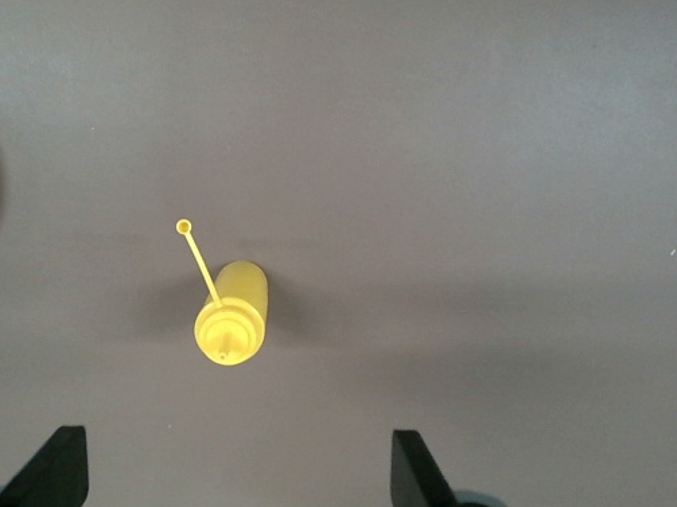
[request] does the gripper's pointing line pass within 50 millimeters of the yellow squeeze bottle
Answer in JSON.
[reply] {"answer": true}
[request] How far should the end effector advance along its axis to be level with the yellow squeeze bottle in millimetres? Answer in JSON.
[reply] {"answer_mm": 179}
